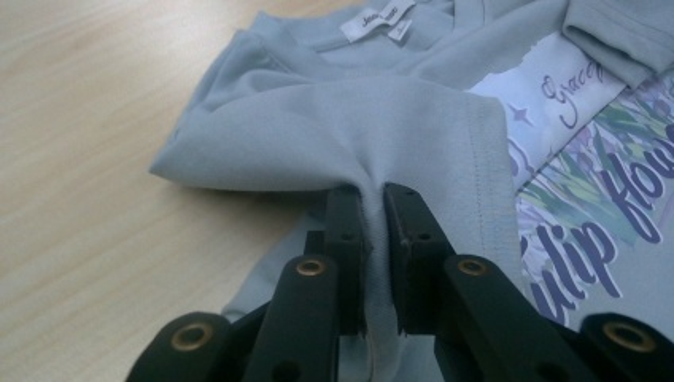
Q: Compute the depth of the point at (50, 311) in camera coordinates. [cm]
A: About 12.9 centimetres.
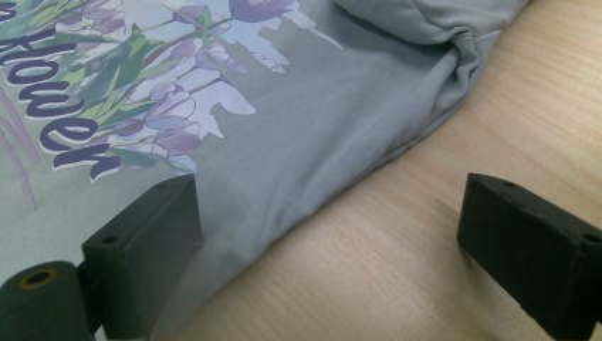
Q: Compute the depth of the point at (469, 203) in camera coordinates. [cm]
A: About 8.3 centimetres.
